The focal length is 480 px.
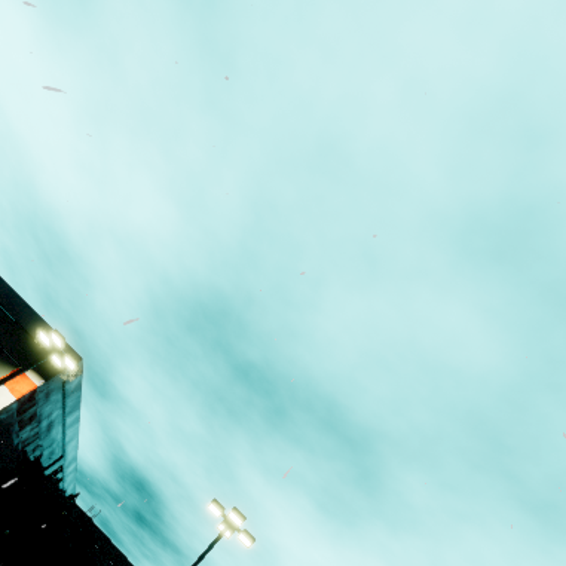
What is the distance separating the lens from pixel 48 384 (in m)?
23.1

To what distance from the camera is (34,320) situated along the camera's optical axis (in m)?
24.7

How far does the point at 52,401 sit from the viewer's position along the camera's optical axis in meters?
25.1

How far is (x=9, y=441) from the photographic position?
79.9 feet

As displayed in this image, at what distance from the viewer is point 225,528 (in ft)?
63.5

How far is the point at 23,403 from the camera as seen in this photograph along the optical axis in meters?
22.5

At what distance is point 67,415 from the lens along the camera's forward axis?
88.6ft

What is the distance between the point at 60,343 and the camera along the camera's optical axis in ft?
71.1

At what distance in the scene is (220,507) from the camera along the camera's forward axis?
19622 millimetres

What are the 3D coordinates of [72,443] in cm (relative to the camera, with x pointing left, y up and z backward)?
(1374, -1046, -3030)
